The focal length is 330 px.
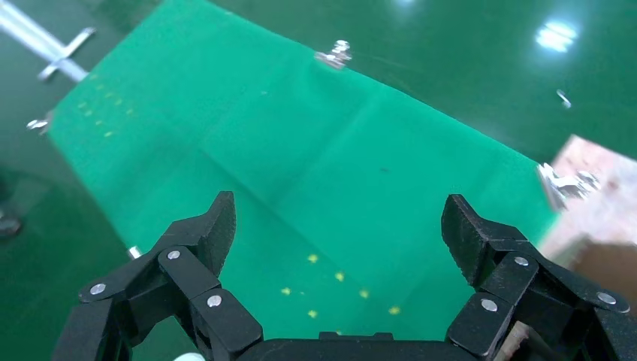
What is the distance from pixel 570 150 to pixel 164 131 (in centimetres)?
82.9

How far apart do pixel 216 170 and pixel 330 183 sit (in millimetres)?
265

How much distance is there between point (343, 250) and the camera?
1.828 ft

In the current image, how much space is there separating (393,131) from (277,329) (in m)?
0.399

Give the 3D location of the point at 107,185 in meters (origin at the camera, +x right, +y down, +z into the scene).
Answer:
(-0.529, 0.003, 0.807)

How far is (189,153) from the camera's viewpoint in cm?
75.0

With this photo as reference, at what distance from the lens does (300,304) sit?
55.2 cm

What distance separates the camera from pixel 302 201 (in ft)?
2.011

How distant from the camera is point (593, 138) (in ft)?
1.596

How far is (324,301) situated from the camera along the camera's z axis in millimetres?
541

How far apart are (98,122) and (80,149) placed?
8.6 cm

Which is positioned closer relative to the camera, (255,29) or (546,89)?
(546,89)

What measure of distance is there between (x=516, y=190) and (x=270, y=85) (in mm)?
530

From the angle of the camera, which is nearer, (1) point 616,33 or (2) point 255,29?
(1) point 616,33

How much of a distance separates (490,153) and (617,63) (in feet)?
0.775

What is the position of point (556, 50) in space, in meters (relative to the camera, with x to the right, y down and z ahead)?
(0.397, -0.226, 0.546)

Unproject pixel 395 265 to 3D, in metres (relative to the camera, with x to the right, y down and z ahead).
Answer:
(0.119, 0.129, 0.521)

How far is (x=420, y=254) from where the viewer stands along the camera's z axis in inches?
20.18

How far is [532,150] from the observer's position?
1.676 ft

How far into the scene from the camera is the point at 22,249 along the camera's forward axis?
1.702 meters

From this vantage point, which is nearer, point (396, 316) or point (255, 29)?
point (396, 316)
